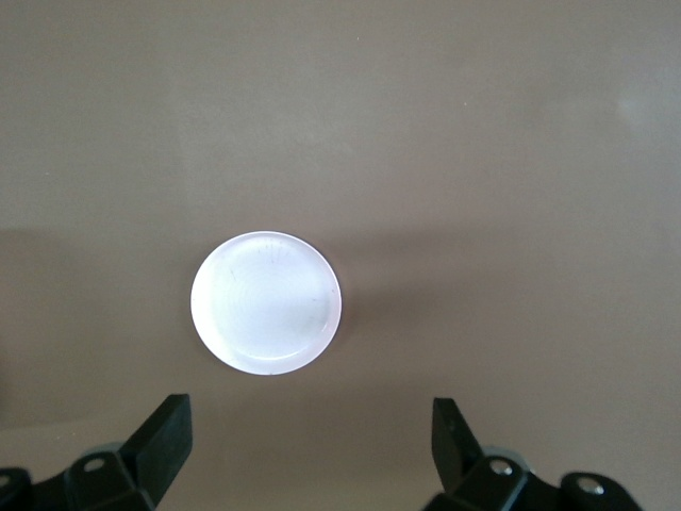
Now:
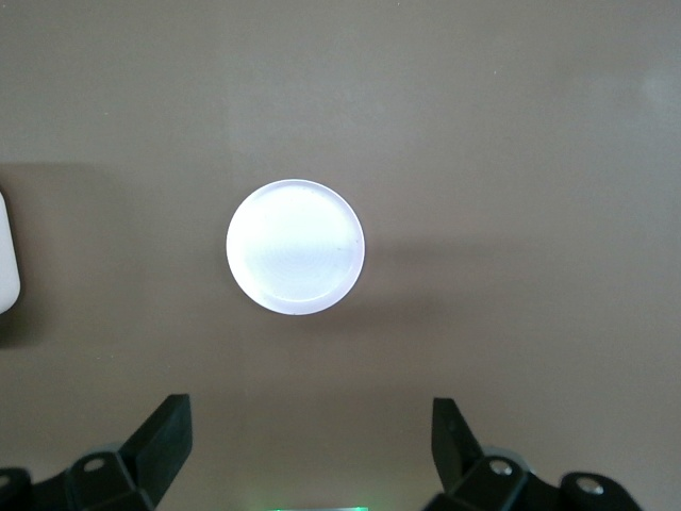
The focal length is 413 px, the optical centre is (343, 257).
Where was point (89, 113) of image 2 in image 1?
[29, 174]
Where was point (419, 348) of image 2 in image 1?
[408, 397]
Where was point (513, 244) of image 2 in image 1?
[498, 280]
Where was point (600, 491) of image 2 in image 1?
on the gripper
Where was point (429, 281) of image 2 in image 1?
[413, 326]
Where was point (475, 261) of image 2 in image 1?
[459, 301]
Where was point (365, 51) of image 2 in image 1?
[326, 90]
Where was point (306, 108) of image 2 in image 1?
[267, 153]
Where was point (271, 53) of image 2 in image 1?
[225, 98]
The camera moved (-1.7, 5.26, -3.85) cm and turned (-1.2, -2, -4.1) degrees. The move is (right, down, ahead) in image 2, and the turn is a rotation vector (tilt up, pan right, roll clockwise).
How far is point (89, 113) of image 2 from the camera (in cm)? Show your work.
In image 1: (29, 174)
Lens distortion: small
With the camera's turn undone = (29, 174) rotated by (1.2, 2, 4.1) degrees = (57, 146)
Disparity in y = 146 - 113 = 33 px
Pixels from centre = 146 - 257 = -111 px
Depth = (focal length * move down - pixels from centre * move ahead) / disparity = (413 * 5.26 - (-111) * (-3.85)) / 33 = (2172.38 - 427.35) / 33 = 1745.03 / 33 = 52.9 cm
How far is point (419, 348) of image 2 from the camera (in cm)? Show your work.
In image 1: (408, 397)
Lens distortion: small
With the camera's turn undone = (408, 397) rotated by (1.2, 2, 4.1) degrees = (412, 393)
Disparity in y = 393 - 348 = 45 px
Pixels from centre = 393 - 257 = 136 px
Depth = (focal length * move down - pixels from centre * move ahead) / disparity = (413 * 5.26 - 136 * (-3.85)) / 45 = (2172.38 - (-523.6)) / 45 = 2695.98 / 45 = 59.9 cm
